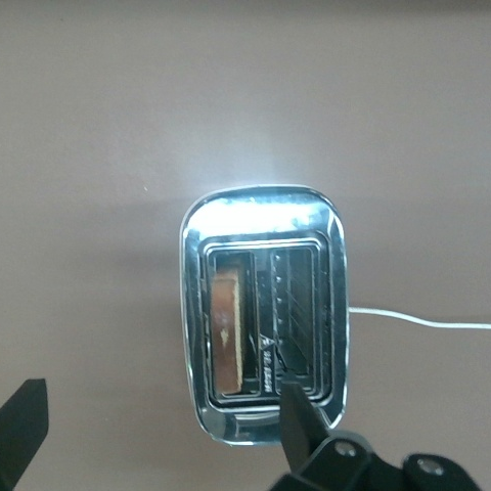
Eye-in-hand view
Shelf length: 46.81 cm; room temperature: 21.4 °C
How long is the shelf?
46.81 cm
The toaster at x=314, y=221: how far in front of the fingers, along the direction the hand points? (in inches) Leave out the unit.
7.8
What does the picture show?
A shiny metal toaster with a slice of bread in one slot sits on a plain surface, with dark gripper jaws at the bottom edge.
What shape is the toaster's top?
A rounded rectangle
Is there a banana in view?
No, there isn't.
